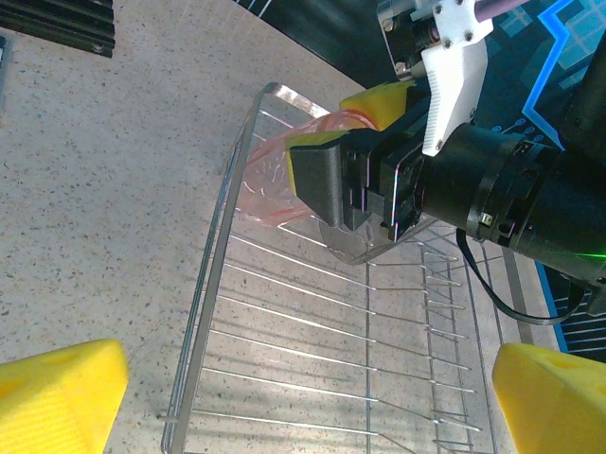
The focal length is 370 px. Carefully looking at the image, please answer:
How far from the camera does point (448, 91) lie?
17.7 centimetres

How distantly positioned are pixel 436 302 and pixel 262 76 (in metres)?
0.402

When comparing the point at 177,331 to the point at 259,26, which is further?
the point at 259,26

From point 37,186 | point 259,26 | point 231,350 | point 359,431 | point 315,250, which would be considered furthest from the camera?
point 259,26

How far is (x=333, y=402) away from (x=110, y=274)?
0.806 ft

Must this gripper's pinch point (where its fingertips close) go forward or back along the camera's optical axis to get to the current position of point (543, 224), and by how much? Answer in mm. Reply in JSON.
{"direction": "forward", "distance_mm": 76}

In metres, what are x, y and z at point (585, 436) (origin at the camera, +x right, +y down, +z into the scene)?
(0.049, 0.037, 0.064)

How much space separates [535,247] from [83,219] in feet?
1.028

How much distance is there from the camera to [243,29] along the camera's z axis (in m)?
0.509

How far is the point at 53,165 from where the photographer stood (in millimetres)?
297

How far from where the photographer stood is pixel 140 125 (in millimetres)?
358

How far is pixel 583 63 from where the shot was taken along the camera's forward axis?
60.1cm

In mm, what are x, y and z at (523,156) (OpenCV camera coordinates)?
(108, -34, 178)

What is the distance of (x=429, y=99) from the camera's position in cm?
21.4

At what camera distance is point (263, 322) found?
359mm

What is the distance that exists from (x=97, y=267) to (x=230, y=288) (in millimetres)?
116

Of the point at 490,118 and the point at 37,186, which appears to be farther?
the point at 490,118

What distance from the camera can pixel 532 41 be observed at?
22.41 inches

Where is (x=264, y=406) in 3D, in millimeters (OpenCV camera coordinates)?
(-34, 161, 328)

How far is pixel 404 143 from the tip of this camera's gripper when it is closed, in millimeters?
136

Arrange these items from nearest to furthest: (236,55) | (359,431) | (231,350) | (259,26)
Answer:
1. (231,350)
2. (359,431)
3. (236,55)
4. (259,26)

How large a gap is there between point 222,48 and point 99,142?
8.72 inches

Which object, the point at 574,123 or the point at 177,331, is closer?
the point at 574,123

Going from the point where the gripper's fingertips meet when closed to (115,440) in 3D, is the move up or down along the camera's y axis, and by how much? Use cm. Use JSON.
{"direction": "down", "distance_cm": 11.5}

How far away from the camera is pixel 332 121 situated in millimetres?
263

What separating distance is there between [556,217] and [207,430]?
0.284 metres

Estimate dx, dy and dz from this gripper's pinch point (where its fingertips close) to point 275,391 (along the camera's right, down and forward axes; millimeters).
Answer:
(-27, 118, 246)
